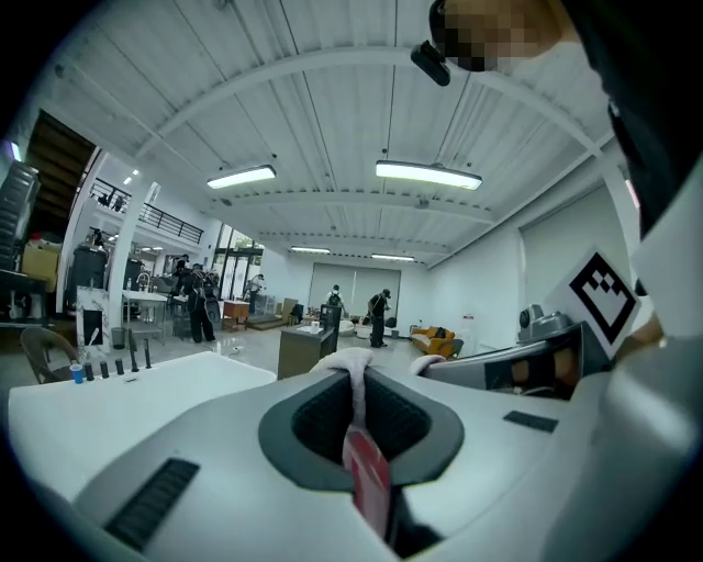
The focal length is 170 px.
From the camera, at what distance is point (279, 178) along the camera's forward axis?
7.364 ft

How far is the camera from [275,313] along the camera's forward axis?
17.753 ft

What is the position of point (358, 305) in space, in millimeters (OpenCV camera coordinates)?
(98, 756, 5366)

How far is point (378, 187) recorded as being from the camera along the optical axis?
7.648 feet

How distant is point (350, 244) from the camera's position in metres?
4.411

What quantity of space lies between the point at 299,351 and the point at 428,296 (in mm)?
4710

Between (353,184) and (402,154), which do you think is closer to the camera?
(402,154)

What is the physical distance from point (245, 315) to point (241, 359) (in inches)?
85.23

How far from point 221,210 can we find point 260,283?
290.0 cm

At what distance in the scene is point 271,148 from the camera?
165.7 cm

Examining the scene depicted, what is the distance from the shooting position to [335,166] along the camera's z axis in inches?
78.08

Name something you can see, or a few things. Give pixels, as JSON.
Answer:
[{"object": "cloth", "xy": [355, 384]}]

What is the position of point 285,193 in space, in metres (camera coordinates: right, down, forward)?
(-1.256, -1.587, 2.620)

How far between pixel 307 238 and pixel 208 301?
9.662 ft

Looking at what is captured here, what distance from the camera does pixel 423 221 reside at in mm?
3122

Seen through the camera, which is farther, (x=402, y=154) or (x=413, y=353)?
(x=413, y=353)

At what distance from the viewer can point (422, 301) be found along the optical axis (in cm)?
527.0

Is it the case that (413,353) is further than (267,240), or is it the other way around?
(267,240)
